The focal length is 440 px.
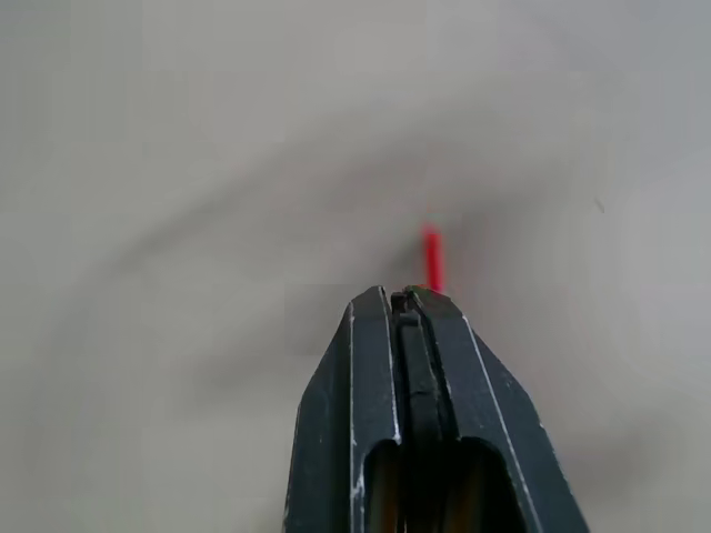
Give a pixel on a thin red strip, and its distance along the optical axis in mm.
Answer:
[432,259], 116 mm

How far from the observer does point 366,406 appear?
5.8cm

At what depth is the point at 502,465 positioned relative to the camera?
5.3cm

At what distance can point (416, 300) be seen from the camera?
0.07 metres

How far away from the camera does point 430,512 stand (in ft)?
0.20

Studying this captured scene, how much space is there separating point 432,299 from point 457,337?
1.4 cm

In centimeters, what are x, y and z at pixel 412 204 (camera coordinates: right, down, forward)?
(1.7, -1.7, 12.0)

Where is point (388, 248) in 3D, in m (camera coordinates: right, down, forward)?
(0.010, -0.005, 0.118)

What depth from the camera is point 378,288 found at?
81mm

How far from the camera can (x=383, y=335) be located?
0.06 m

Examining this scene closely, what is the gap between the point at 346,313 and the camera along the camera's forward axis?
2.90 inches

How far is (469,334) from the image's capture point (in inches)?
2.45

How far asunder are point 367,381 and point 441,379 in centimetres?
1.0
